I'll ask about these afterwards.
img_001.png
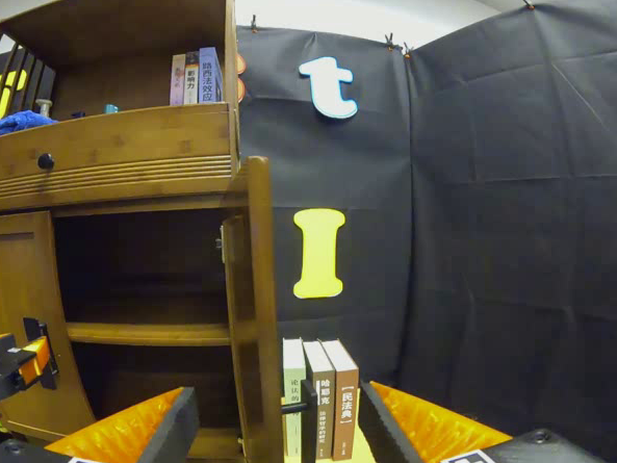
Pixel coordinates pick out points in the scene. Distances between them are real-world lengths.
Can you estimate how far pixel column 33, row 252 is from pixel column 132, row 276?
39.1 cm.

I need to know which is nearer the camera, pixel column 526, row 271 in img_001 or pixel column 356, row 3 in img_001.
Pixel column 526, row 271 in img_001.

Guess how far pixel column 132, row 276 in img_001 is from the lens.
75.1 cm.

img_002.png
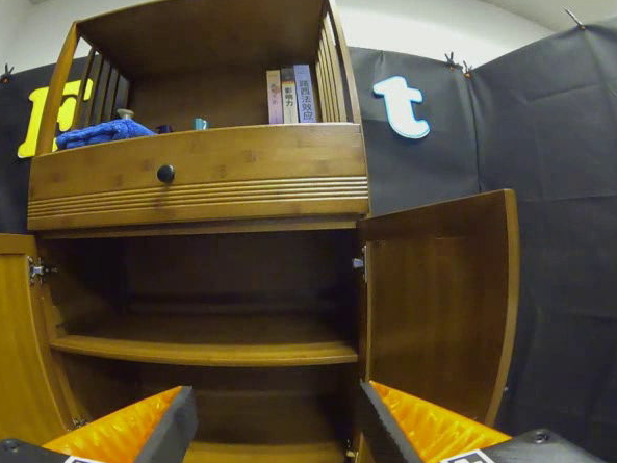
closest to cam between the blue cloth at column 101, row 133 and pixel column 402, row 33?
The blue cloth at column 101, row 133.

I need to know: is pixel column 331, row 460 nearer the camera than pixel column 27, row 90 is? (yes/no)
Yes.

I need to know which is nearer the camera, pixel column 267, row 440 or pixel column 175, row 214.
Pixel column 175, row 214.

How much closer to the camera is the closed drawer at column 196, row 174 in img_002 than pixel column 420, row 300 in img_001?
63.3 cm.

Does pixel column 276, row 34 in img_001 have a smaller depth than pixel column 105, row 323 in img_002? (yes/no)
No.

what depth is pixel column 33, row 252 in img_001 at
37.3 cm.

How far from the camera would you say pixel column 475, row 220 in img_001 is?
90.2 cm.

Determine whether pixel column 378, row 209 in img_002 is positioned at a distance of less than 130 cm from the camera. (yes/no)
Yes.

